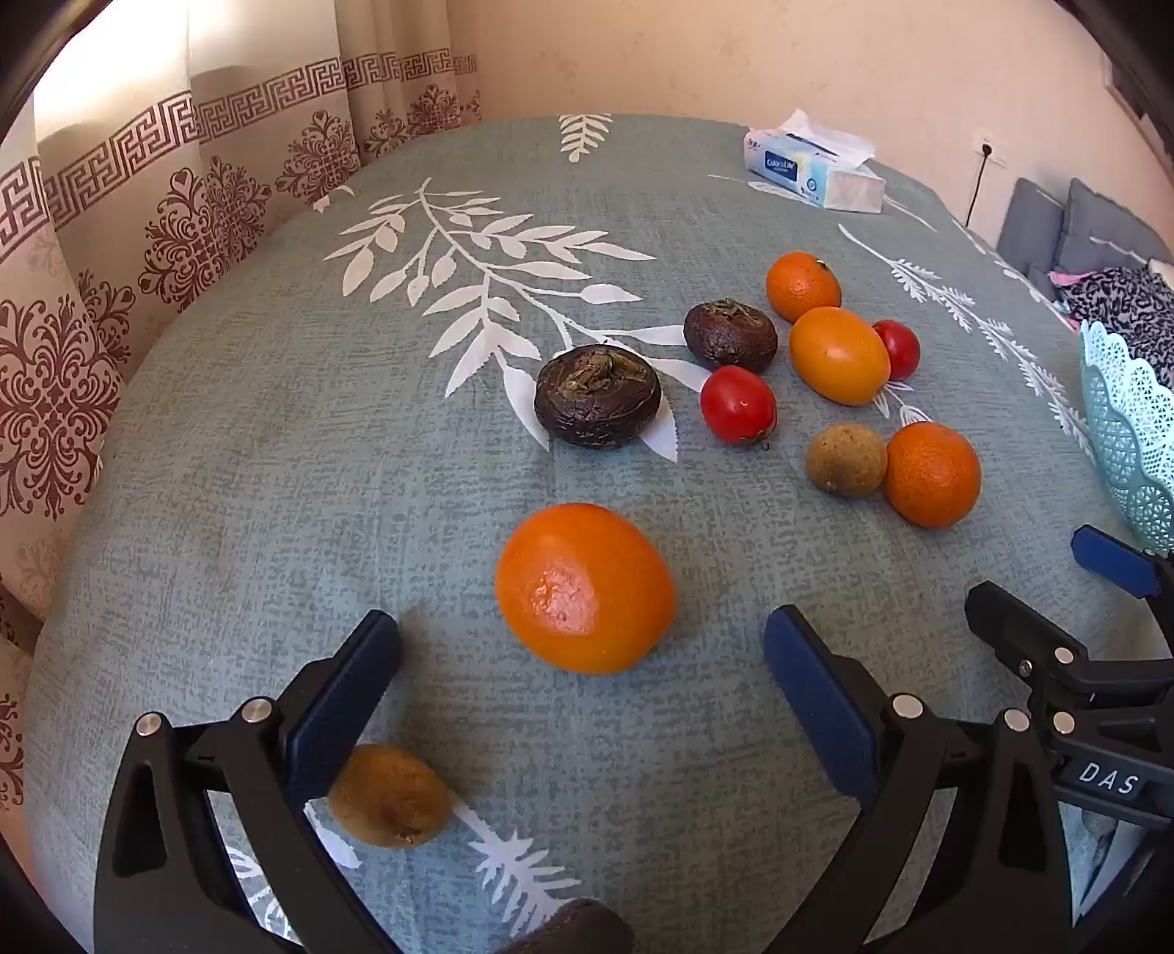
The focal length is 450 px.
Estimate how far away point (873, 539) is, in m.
0.124
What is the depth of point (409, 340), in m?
0.190
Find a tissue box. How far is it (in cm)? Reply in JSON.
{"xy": [797, 164], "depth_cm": 30.2}
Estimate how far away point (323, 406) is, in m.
0.163
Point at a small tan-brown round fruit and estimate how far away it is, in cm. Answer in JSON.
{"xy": [845, 455], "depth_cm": 12.5}
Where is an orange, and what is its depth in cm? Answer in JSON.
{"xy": [585, 591], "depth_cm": 8.9}
